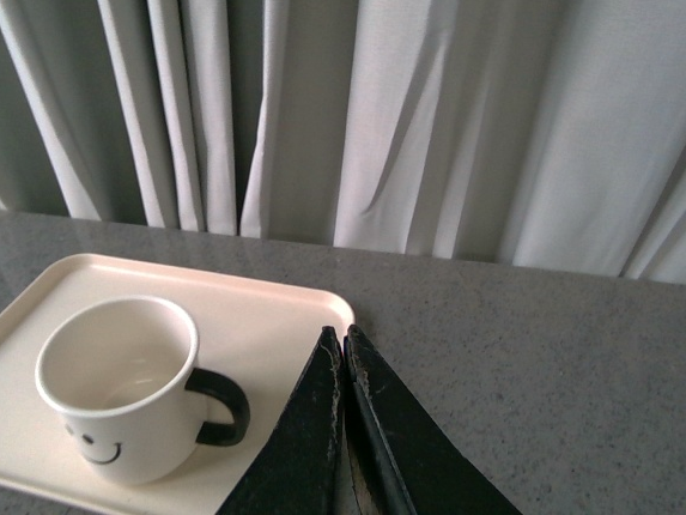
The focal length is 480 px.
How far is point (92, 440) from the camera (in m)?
0.264
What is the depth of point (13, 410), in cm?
35.0
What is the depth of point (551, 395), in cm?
36.2
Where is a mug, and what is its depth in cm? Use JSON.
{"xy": [123, 382], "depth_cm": 35.5}
